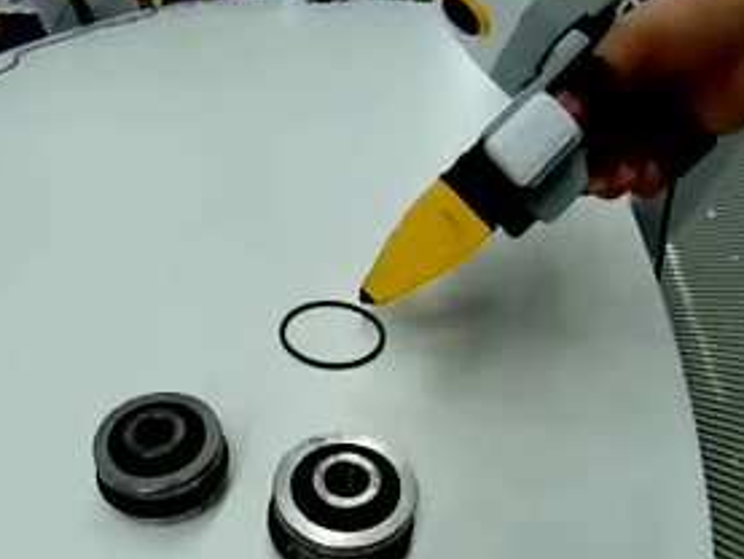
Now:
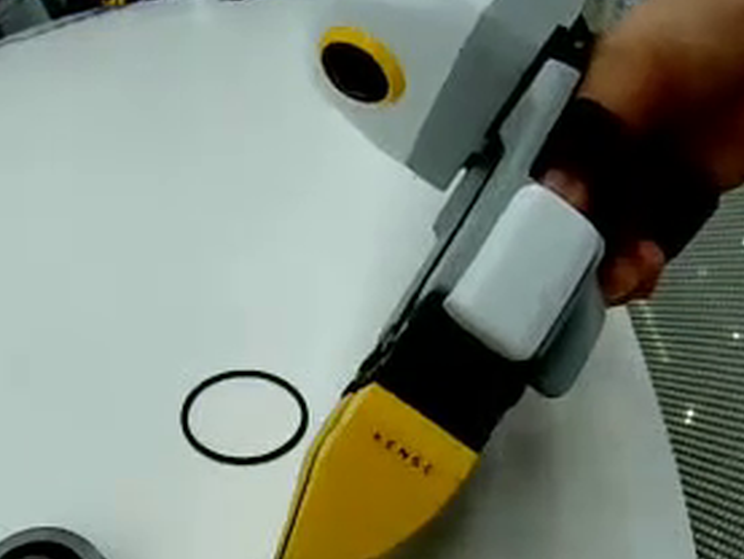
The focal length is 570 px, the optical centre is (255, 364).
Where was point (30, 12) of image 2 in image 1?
[121, 0]
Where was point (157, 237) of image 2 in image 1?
[258, 197]
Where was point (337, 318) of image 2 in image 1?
hidden
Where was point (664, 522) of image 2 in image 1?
[681, 450]
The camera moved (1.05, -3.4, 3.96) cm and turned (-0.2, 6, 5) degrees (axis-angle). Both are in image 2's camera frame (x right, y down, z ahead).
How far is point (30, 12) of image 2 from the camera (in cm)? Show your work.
In image 1: (121, 0)
Lens distortion: too large to triangulate
Estimated depth ≈ 135.3 cm
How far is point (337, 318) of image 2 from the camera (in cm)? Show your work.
In image 1: hidden, so can't triangulate
Estimated depth ≈ 23.9 cm
